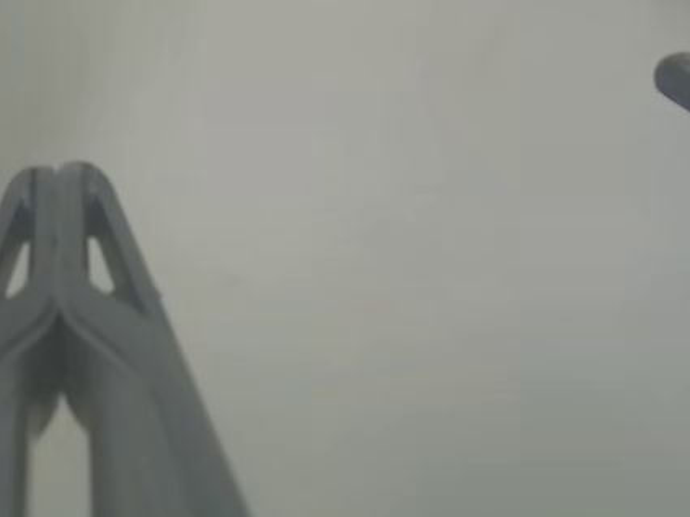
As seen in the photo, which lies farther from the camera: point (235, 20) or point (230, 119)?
point (235, 20)
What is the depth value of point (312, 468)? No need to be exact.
Roughly 71 cm from the viewpoint.
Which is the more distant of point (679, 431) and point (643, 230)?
It would be point (643, 230).
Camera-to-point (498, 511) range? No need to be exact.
It's 76 cm away.
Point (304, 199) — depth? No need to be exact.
Roughly 93 cm.
